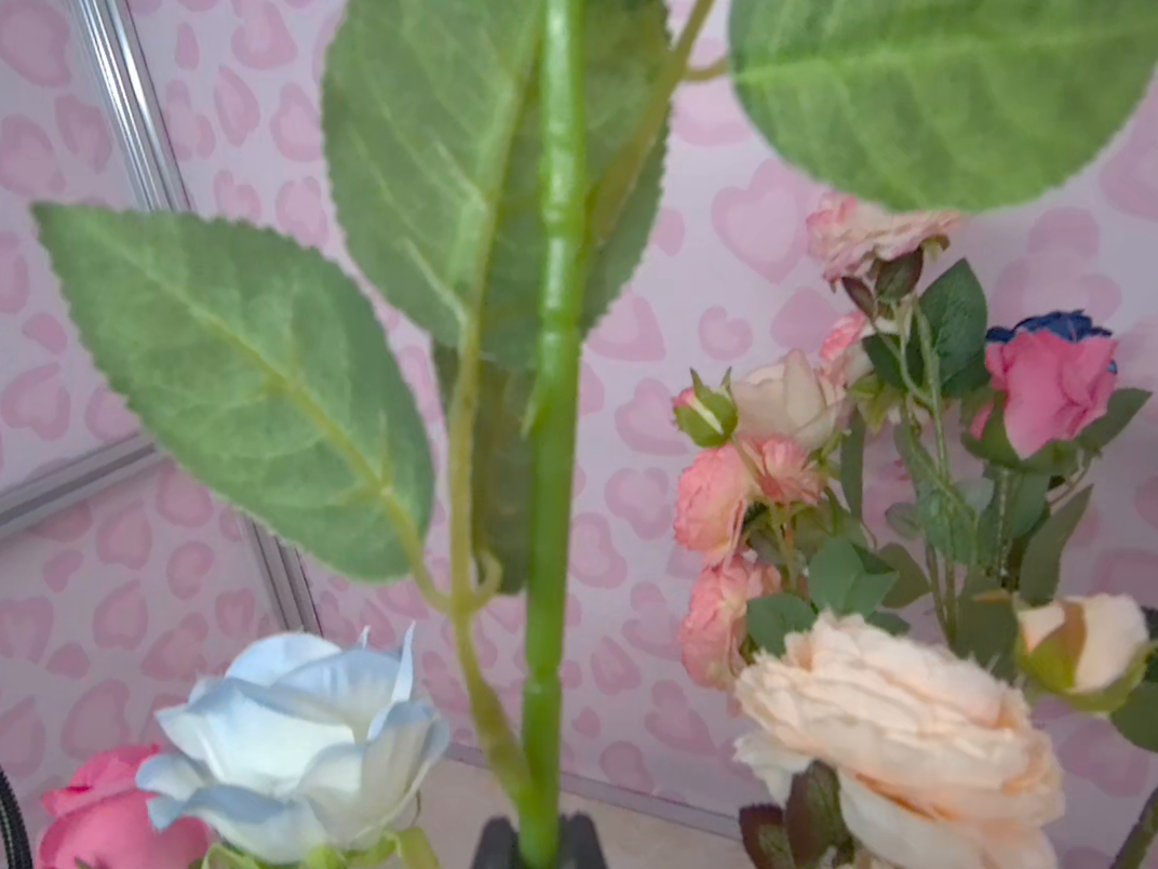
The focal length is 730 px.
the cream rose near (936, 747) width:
0.047 meters
